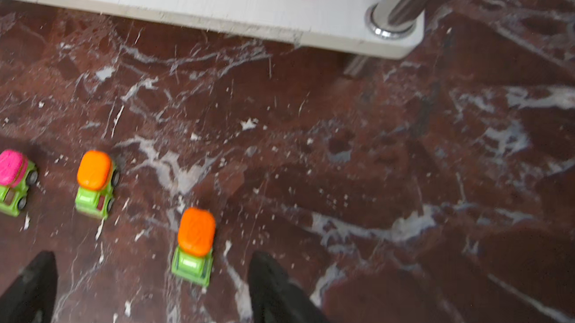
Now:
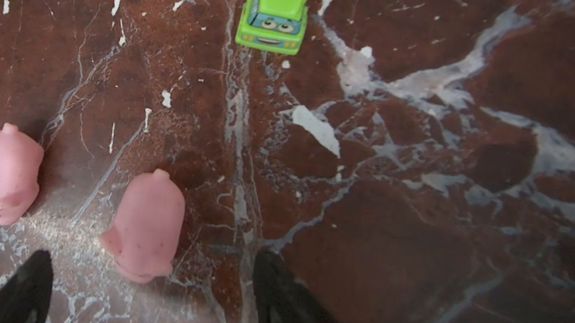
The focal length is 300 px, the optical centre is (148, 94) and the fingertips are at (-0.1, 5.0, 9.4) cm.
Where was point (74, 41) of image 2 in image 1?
[70, 255]
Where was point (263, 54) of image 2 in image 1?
[189, 281]
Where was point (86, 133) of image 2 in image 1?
out of view
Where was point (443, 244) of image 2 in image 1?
out of view
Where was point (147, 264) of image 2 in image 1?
out of view
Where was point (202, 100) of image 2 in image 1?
[151, 311]
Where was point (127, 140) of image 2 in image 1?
out of view
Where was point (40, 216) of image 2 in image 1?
out of view
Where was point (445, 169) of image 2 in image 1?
out of view
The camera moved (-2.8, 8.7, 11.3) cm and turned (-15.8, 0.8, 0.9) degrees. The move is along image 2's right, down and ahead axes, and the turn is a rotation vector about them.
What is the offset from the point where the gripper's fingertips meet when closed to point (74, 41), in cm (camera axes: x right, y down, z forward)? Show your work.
In image 1: (70, 255)
Lens distortion: small, but non-square pixels can throw off triangulation
Depth ≈ 17.7 cm
Right of the camera ≈ -4.4 cm
Down from the camera ≈ -2.9 cm
Offset = (right, down, depth) − fingertips = (-4.4, -2.9, 17.7) − (-0.1, 5.0, 9.4) = (-4.3, -7.9, 8.3) cm
Between the fingers? no
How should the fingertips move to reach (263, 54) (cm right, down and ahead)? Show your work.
In image 1: (189, 281)
Lens distortion: small, but non-square pixels can throw off triangulation
Depth ≈ 15.4 cm
Right of the camera ≈ 5.9 cm
Down from the camera ≈ -1.9 cm
Offset = (right, down, depth) − fingertips = (5.9, -1.9, 15.4) − (-0.1, 5.0, 9.4) = (6.0, -6.9, 6.0) cm
Between the fingers? no
